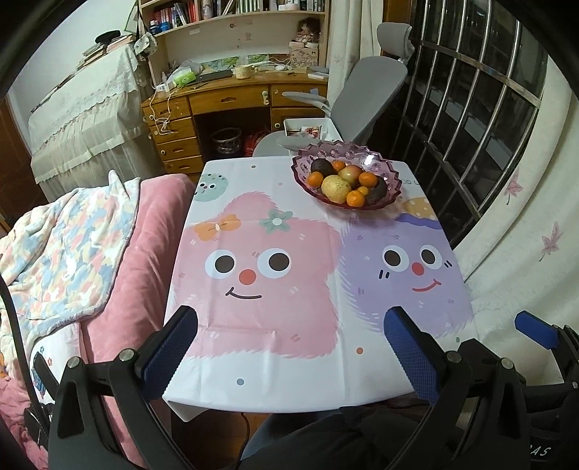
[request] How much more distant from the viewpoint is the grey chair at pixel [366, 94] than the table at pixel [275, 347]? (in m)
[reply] 0.321 metres
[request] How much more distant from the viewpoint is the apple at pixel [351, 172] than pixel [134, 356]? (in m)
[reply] 0.444 metres
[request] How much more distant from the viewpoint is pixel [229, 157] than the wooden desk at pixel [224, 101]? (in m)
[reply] 0.511 metres
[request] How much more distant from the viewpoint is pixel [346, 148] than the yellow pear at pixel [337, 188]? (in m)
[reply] 0.116 metres
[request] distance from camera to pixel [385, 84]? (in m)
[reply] 0.551 metres
